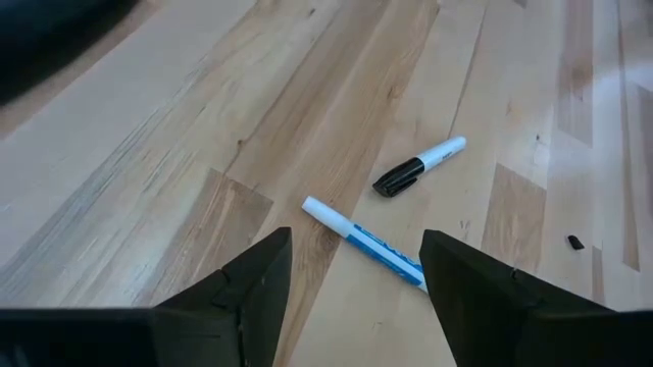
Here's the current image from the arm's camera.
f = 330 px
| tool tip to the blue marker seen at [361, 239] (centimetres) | 8 |
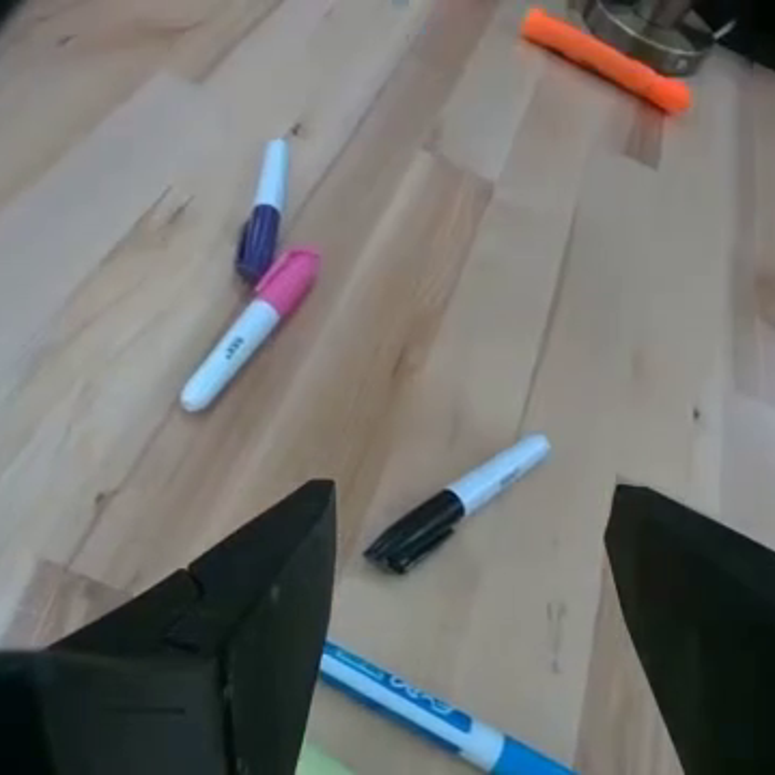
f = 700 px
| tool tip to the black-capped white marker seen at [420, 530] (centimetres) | 12 |
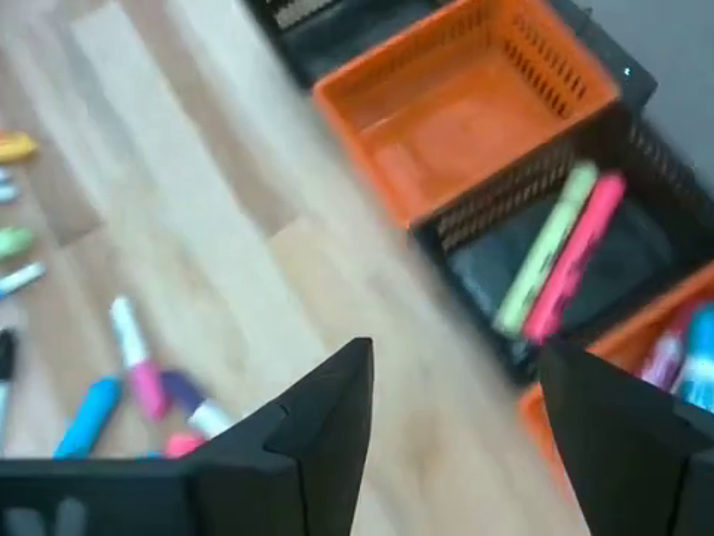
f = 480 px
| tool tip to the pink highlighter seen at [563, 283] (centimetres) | 20 |
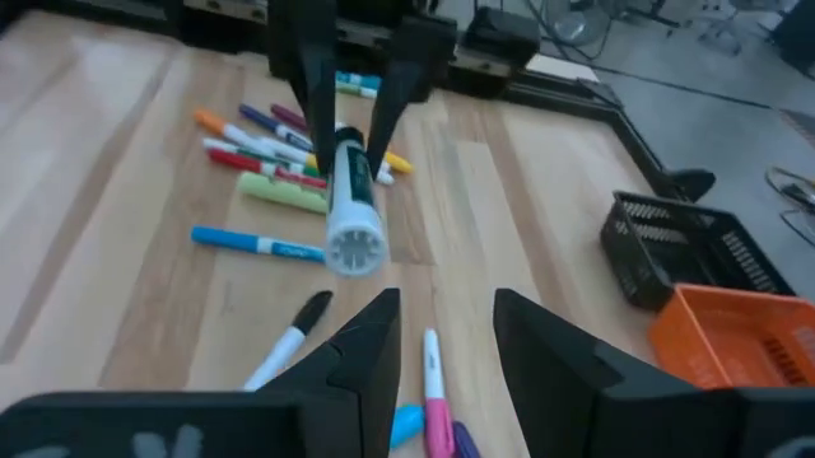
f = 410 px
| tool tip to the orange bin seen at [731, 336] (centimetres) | 41 |
